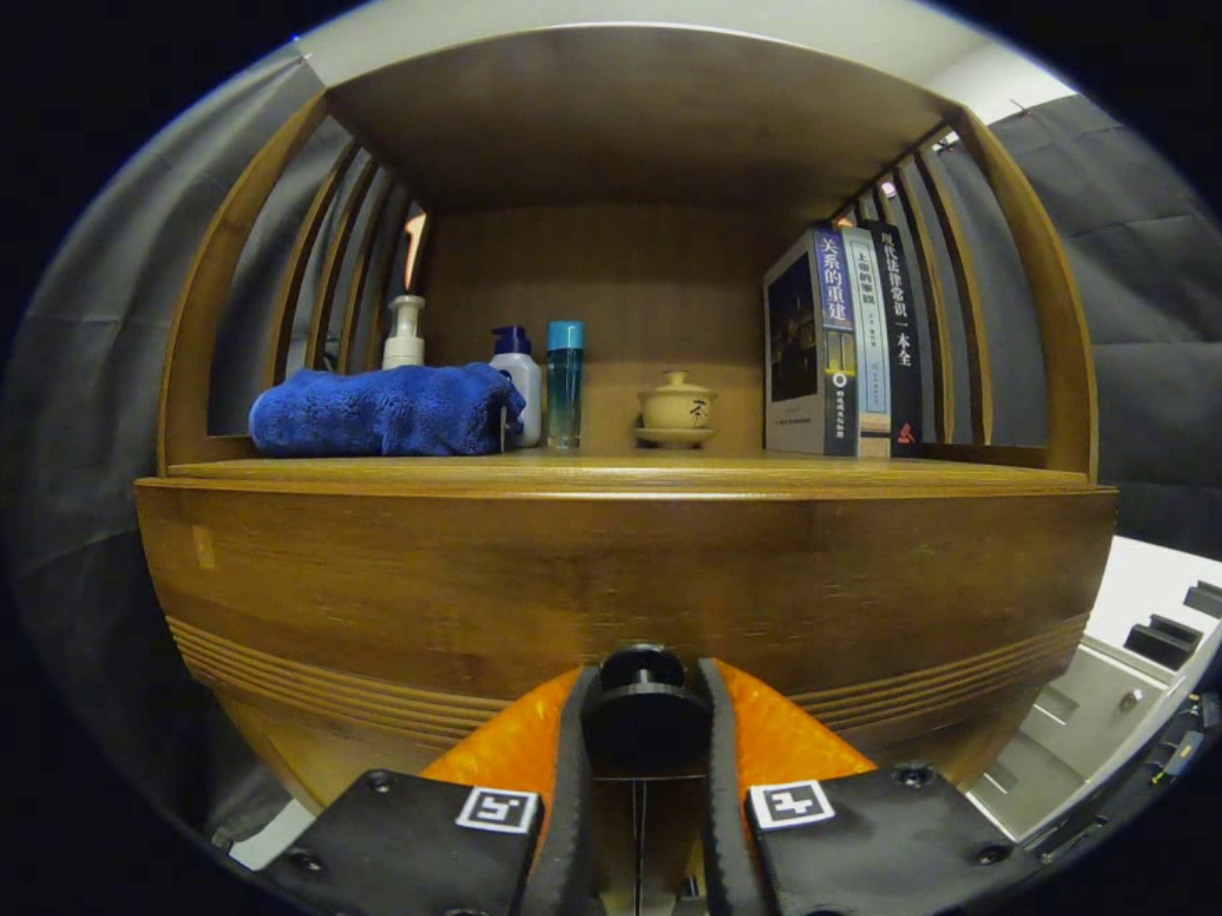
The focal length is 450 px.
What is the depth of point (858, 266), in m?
0.326
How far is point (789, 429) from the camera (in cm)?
42.8
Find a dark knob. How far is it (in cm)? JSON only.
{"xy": [645, 714], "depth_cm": 11.1}
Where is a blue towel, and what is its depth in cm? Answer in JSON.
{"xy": [406, 410], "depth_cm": 23.0}
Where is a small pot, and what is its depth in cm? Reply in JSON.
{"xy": [676, 403], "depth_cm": 44.1}
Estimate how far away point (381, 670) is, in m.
0.142
